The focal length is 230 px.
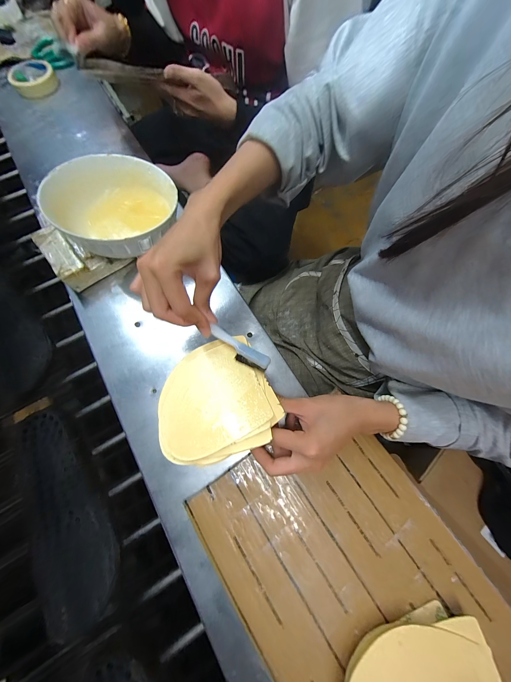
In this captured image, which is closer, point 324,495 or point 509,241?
point 509,241

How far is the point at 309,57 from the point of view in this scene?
0.424 metres

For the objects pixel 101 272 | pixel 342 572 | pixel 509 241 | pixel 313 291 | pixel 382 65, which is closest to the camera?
pixel 509 241

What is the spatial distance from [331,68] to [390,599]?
55.9cm

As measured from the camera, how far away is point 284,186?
11.66 inches

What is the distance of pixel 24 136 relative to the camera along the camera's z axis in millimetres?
489

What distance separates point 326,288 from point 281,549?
387mm

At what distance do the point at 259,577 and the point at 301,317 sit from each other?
408 mm

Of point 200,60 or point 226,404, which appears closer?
point 226,404

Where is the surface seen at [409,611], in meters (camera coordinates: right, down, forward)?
(0.164, 0.289, 0.243)

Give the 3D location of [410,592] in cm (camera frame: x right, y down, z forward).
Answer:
(17.0, 27.6, 25.0)

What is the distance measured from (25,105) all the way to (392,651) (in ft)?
3.543

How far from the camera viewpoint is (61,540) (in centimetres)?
29.2

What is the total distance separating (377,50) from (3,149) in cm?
79.3

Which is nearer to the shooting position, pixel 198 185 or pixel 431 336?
pixel 431 336

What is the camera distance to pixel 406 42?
17.0 cm

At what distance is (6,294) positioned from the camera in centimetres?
40.2

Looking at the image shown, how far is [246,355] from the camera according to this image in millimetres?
245

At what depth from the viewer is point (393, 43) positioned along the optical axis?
7.00 inches

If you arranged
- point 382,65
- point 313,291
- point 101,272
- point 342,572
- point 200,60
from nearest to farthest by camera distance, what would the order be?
1. point 382,65
2. point 342,572
3. point 101,272
4. point 313,291
5. point 200,60

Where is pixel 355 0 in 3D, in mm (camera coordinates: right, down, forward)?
(169, -577, 386)

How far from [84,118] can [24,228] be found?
0.305 m

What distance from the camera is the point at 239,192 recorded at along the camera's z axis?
0.823 feet
